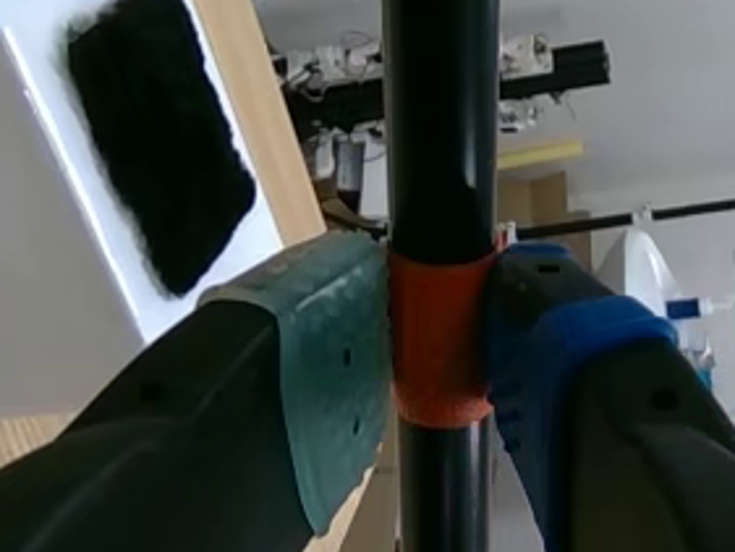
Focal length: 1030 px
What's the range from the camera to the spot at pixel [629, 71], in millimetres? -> about 2195 millimetres
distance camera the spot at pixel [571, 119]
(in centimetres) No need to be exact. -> about 240 centimetres
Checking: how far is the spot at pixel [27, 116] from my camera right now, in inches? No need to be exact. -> about 13 inches
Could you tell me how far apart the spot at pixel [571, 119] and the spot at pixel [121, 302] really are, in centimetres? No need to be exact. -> about 216 centimetres
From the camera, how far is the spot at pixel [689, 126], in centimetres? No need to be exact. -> about 240 centimetres
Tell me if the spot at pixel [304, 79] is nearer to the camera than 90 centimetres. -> no
